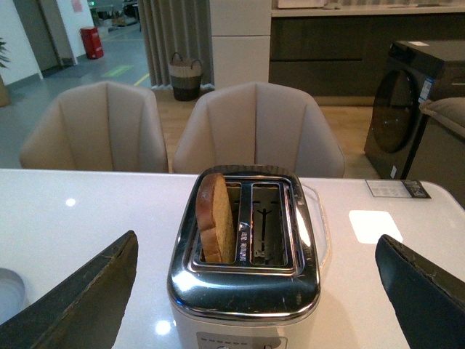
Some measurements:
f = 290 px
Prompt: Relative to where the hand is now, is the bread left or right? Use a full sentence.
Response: With the gripper as reference, the bread sits to the left.

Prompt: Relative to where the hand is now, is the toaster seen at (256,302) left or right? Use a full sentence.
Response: With the gripper as reference, the toaster seen at (256,302) sits to the right.

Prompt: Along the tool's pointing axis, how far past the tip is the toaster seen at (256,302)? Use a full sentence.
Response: The forward offset of the toaster seen at (256,302) from the gripper's fingertips along the gripper's axis is 0.095m.

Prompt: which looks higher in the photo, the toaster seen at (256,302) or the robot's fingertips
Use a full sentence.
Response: The robot's fingertips are higher in the photo.

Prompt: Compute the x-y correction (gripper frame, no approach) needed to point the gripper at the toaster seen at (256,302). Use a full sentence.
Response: To center the toaster seen at (256,302) on the tool axis, the gripper moves 0.013m to the right and 0.160m down.

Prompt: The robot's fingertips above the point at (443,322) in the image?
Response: Yes.

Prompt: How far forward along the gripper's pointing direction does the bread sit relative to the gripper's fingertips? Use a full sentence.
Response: The axial distance from the jaws to the bread is 0.171m.

